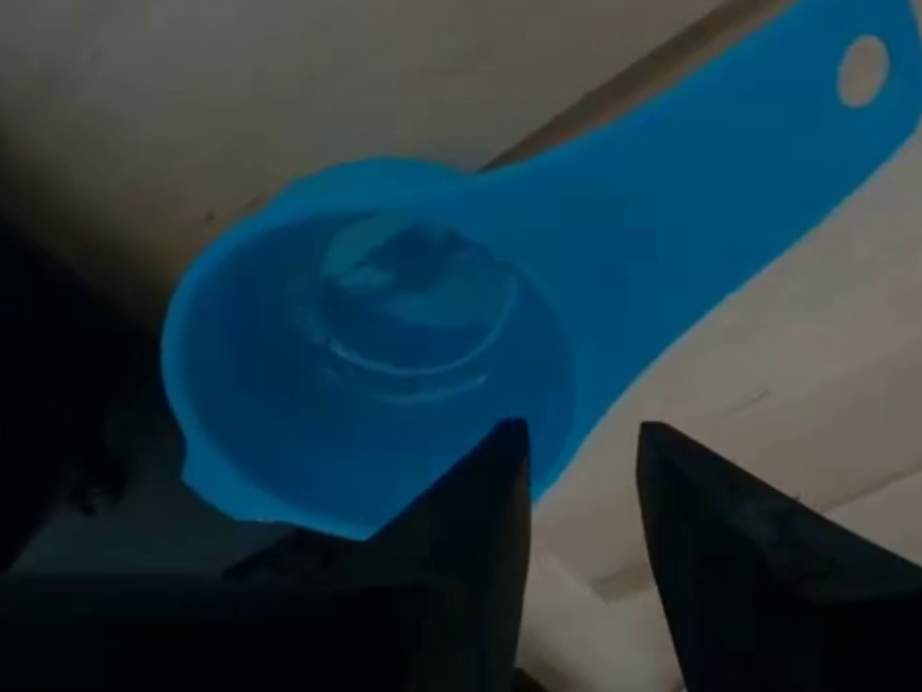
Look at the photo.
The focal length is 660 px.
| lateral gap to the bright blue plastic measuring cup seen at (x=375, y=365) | 4.6 centimeters to the left. |
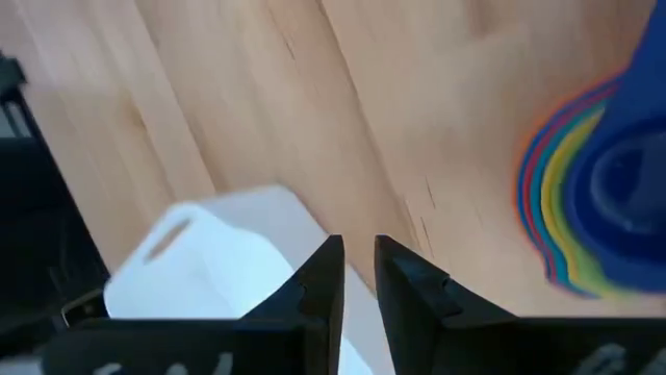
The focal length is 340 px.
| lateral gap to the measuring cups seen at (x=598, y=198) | 8.1 centimeters to the right. |
